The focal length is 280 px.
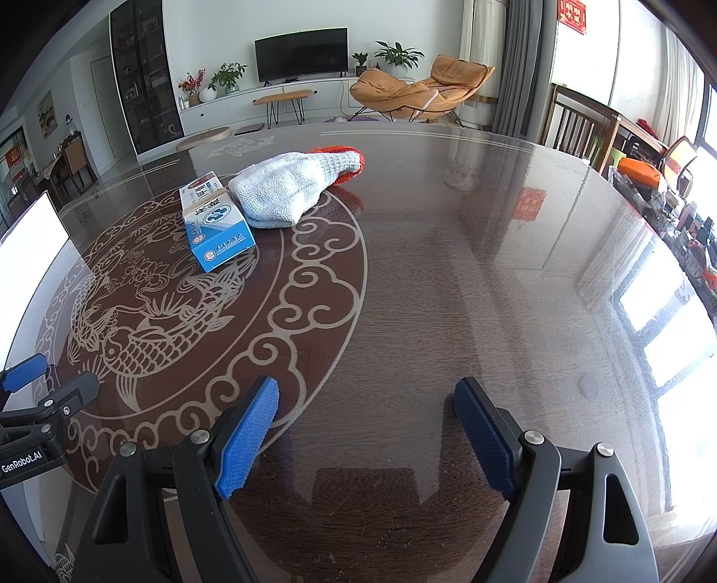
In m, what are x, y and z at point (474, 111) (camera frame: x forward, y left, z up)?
(1.926, -1.039, 1.813)

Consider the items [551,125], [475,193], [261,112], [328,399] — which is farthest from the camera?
[261,112]

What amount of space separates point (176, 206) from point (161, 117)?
132.30 inches

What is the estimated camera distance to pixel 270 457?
0.103m

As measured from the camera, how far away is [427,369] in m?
0.129

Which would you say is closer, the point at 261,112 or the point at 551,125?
the point at 551,125

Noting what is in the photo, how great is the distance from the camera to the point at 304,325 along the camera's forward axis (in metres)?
0.146

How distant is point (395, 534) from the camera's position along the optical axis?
0.270 ft

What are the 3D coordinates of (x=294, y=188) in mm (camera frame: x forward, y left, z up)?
(184, 50, 86)

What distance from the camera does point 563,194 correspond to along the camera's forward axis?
25.9cm

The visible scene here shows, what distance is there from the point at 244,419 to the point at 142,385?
97 mm

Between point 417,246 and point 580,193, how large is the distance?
30.5 cm

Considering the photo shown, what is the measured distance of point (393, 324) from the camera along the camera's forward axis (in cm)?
14.5

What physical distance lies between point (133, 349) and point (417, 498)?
0.184 m

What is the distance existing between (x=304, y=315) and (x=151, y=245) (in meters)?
0.185

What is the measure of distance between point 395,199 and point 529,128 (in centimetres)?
246.8

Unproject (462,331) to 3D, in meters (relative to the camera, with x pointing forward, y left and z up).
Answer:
(0.142, -0.054, -0.013)

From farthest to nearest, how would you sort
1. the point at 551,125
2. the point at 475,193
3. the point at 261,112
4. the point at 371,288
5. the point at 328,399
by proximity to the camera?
the point at 261,112 > the point at 551,125 > the point at 475,193 > the point at 371,288 > the point at 328,399

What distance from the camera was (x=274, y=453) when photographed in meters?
0.104

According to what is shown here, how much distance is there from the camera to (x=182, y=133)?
2134mm

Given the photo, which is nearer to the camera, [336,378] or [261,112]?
[336,378]

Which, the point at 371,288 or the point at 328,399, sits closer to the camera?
the point at 328,399

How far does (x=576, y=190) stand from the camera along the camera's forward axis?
27.5 centimetres
